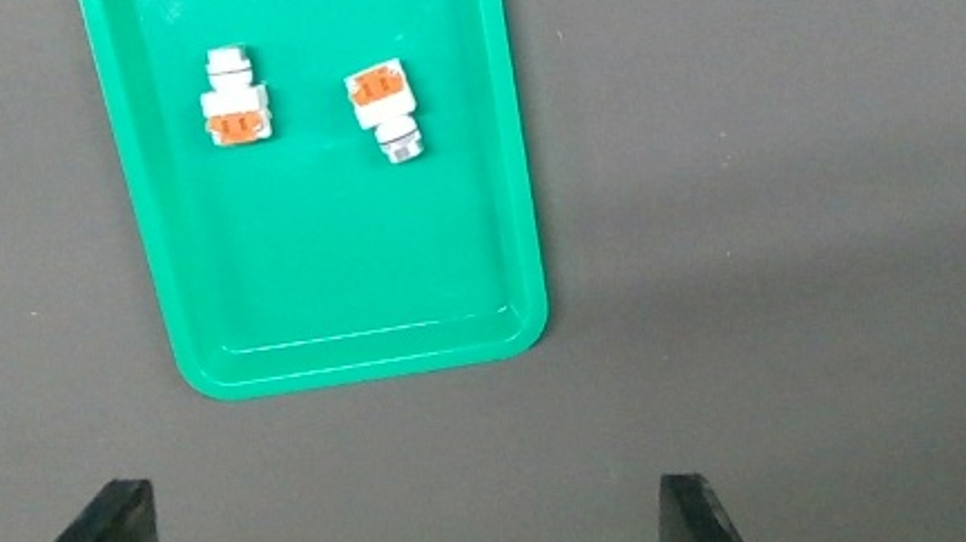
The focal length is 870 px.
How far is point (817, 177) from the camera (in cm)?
60.4
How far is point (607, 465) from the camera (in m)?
0.658
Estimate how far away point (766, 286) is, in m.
0.623
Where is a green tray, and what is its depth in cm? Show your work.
Pixel: (317, 264)
Opposite edges: (123, 167), (517, 102)
Size in pixels = √((517 - 123)² + (167 - 102)²) = 399 px
Actual size ≈ 26.6 cm
Distance = focal length · actual size / size in pixels = 870 · 26.6 / 399 = 58.0 cm
